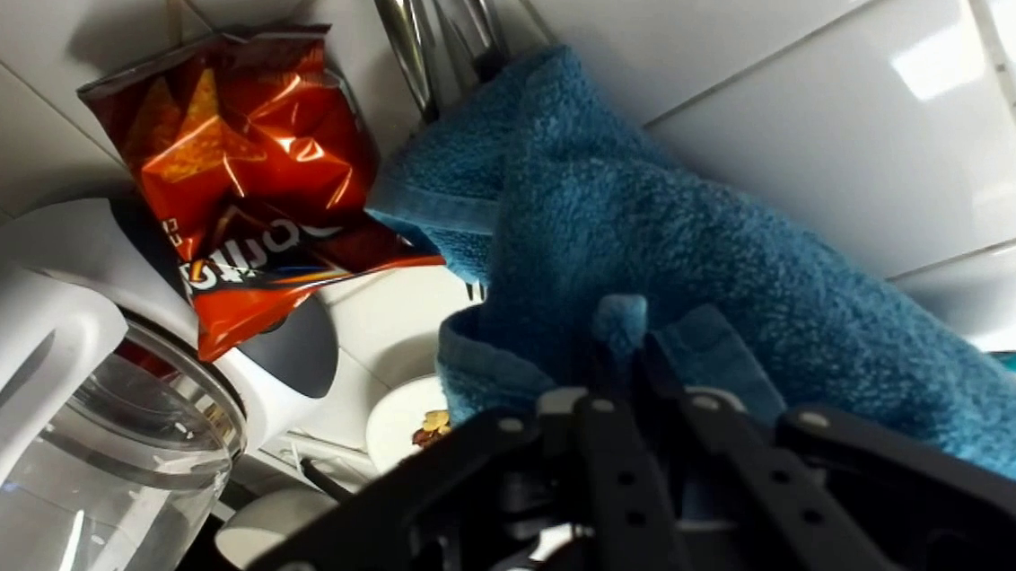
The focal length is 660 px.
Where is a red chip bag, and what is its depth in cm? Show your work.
Location: (253, 165)
Endpoints: (197, 41), (313, 292)
Size in the image = sqrt((313 - 197)^2 + (292 - 41)^2) = 277 px
True size ≈ 10.6 cm
Distance = focal length * true size / size in the image = 660 * 10.6 / 277 = 25.3 cm
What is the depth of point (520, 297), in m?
0.180
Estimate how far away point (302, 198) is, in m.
0.277
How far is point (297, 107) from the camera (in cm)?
25.3
